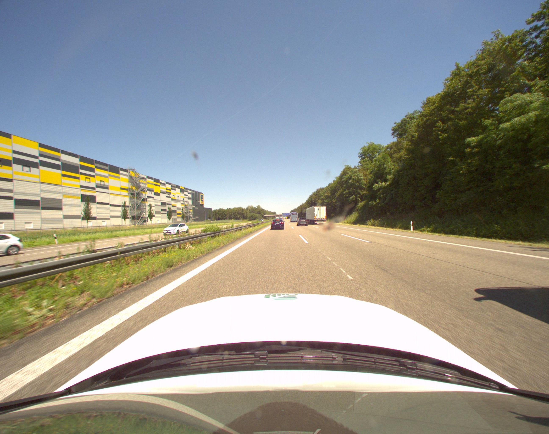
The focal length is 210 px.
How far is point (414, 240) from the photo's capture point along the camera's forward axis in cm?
1293

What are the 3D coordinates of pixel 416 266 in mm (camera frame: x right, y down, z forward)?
(4228, 1523, 6284)

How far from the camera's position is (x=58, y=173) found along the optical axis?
235 feet

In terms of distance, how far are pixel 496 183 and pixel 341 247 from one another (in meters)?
13.7

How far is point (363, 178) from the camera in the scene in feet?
160

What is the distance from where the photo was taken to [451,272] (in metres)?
5.53

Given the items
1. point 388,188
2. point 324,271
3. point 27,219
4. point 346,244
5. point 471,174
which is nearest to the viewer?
point 324,271

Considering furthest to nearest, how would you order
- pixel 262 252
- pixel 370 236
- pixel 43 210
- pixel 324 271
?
pixel 43 210
pixel 370 236
pixel 262 252
pixel 324 271

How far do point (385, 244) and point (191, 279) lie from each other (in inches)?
390

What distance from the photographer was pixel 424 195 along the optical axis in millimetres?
25381

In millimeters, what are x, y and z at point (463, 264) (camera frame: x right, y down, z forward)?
(5743, 1477, 6375)

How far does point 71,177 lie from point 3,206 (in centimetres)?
2208

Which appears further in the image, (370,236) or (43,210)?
(43,210)

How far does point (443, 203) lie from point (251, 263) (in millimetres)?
22733

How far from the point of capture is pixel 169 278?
17.8ft

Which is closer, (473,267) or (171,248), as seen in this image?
(473,267)

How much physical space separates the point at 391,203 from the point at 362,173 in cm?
1725

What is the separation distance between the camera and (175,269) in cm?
633

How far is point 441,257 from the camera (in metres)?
7.48

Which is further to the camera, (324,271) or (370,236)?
(370,236)

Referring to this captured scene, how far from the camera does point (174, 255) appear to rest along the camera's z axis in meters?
8.42

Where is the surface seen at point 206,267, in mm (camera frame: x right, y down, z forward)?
(-2319, 1638, 6628)

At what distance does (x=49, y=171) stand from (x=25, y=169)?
21.5ft
